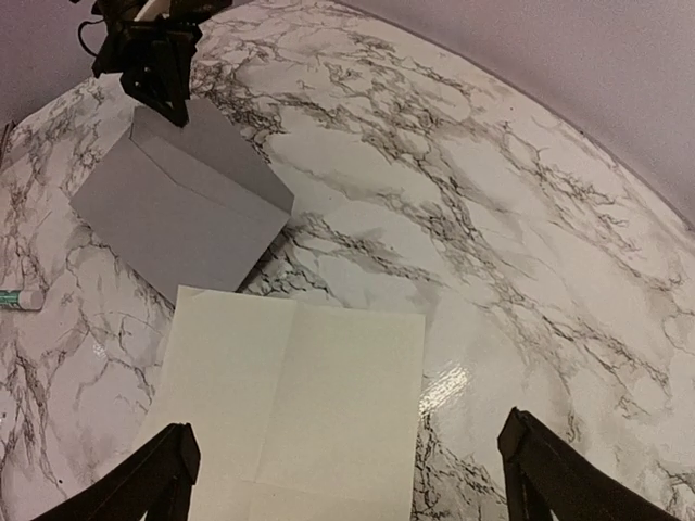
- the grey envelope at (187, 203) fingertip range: 27.4 cm
